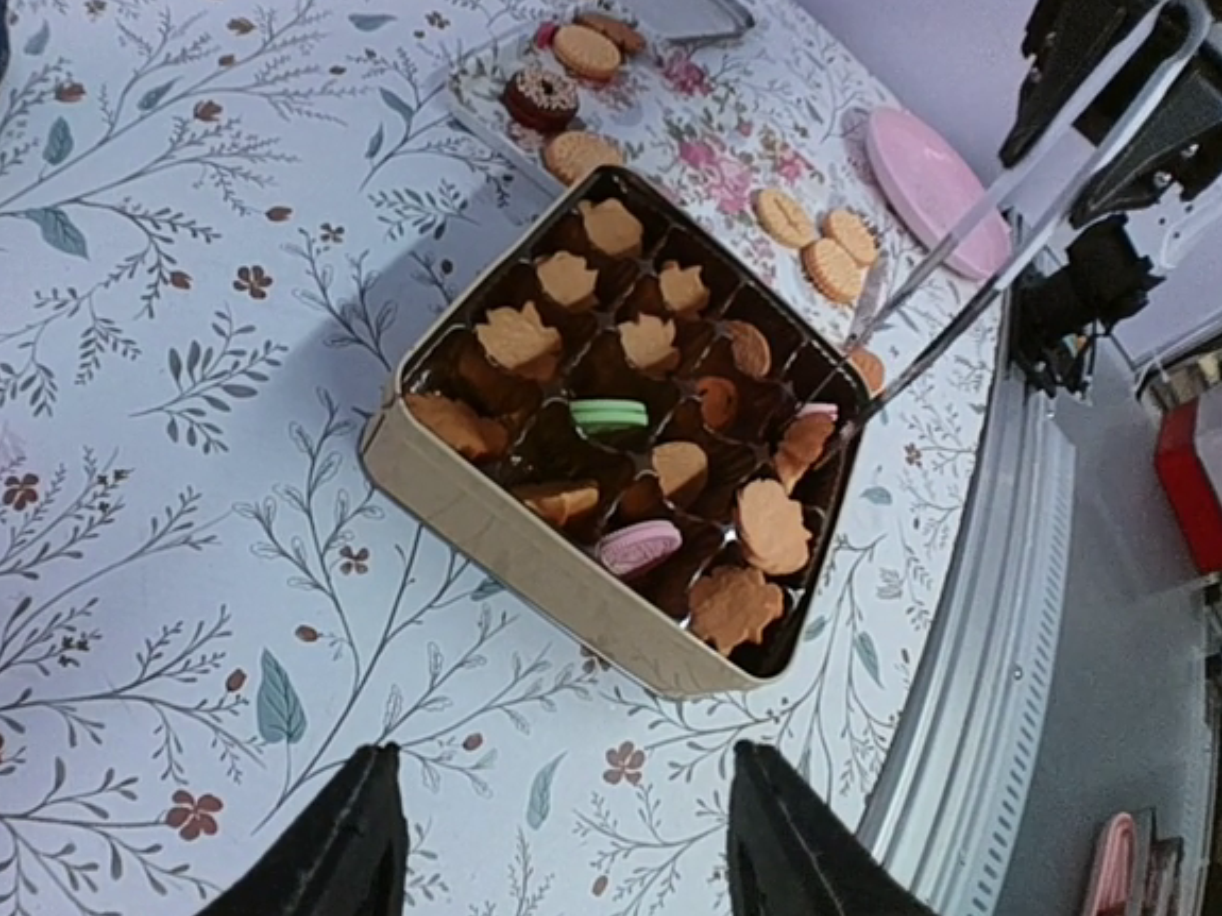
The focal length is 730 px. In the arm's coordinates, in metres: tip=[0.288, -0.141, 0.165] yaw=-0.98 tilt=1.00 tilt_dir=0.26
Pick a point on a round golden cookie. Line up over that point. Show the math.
Round golden cookie: pixel (834, 273)
Going straight down, the gripper lands at: (359, 757)
Offset right in the picture ≈ 0.268 m
Offset up in the picture ≈ 0.289 m
Picture right, in the arm's axes = (cos(yaw), sin(yaw)) = (cos(-0.98), sin(-0.98)) = (0.557, -0.830)
Picture up, in the arm's axes = (-sin(yaw), cos(yaw)) = (0.830, 0.557)
Move = offset right × picture right + offset up × picture up = 0.268 × (0.557, -0.830) + 0.289 × (0.830, 0.557) = (0.389, -0.061) m
Target = tip + move = (0.288, -0.141) + (0.389, -0.061) = (0.677, -0.202) m
Distance to move = √(0.389² + (-0.061)²) = 0.394 m
Lined up already (within 0.02 m)? 0.394 ≥ 0.02, so no
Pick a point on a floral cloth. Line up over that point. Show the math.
Floral cloth: pixel (173, 258)
Going straight down, the gripper lands at: (359, 757)
Offset right in the picture ≈ -0.102 m
Offset up in the picture ≈ 0.183 m
Picture right, in the arm's axes = (cos(yaw), sin(yaw)) = (cos(-0.98), sin(-0.98)) = (0.557, -0.830)
Picture up, in the arm's axes = (-sin(yaw), cos(yaw)) = (0.830, 0.557)
Move = offset right × picture right + offset up × picture up = -0.102 × (0.557, -0.830) + 0.183 × (0.830, 0.557) = (0.095, 0.187) m
Target = tip + move = (0.288, -0.141) + (0.095, 0.187) = (0.383, 0.046) m
Distance to move = √(0.095² + 0.187²) = 0.210 m
Lined up already (within 0.02 m)? 0.210 ≥ 0.02, so no
